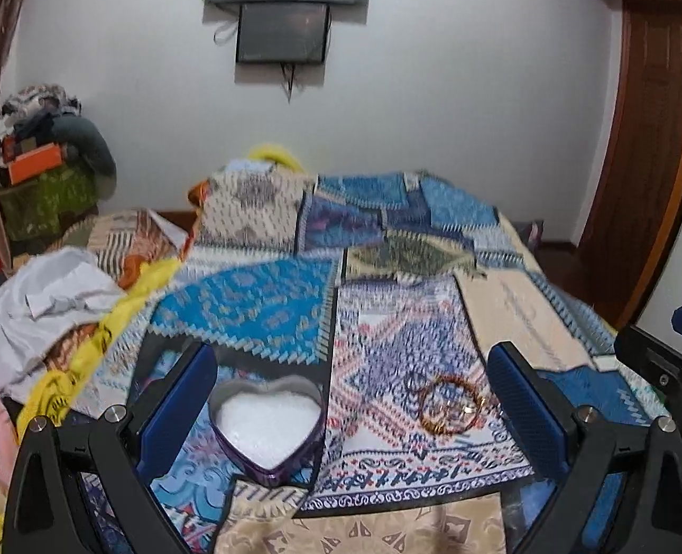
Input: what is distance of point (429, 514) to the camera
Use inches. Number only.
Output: 6.3
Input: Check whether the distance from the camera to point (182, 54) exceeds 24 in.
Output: Yes
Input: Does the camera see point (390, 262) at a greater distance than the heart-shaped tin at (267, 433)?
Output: Yes
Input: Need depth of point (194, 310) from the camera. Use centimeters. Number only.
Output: 36.5
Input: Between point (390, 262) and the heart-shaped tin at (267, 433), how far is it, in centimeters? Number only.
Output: 37.3
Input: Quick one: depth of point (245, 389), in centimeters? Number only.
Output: 27.9
